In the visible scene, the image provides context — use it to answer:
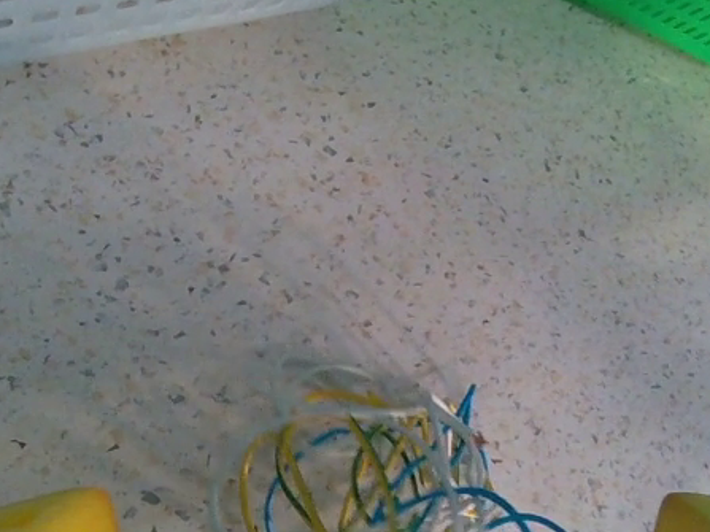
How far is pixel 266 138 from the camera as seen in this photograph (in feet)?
0.681

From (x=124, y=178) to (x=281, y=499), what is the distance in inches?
4.05

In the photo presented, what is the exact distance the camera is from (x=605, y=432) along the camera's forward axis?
0.223 meters

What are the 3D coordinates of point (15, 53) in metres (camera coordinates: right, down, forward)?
(-0.091, -0.057, 0.170)

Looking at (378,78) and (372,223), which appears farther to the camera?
(378,78)

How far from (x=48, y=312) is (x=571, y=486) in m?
0.175

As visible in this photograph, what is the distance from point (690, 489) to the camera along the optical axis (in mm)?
230

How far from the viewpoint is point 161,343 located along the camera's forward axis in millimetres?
172

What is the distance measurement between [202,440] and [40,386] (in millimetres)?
43

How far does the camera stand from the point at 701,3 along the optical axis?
276 millimetres

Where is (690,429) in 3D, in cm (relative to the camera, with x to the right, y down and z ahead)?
(13.5, 6.6, 24.1)

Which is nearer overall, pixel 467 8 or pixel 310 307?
pixel 310 307

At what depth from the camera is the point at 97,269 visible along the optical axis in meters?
0.172

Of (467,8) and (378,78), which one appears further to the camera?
(467,8)

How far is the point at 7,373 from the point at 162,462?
44 millimetres

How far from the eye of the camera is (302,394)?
18.3 centimetres

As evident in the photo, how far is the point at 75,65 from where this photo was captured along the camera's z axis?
0.190m

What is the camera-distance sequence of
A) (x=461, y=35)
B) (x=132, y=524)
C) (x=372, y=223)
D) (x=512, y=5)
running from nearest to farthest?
(x=132, y=524), (x=372, y=223), (x=461, y=35), (x=512, y=5)

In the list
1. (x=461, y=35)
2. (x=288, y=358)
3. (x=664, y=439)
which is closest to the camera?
(x=288, y=358)

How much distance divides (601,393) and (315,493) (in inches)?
4.69

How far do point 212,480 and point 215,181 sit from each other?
89 millimetres

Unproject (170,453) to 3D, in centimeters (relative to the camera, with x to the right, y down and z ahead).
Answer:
(-4.9, 5.0, 16.3)

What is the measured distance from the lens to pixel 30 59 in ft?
0.573
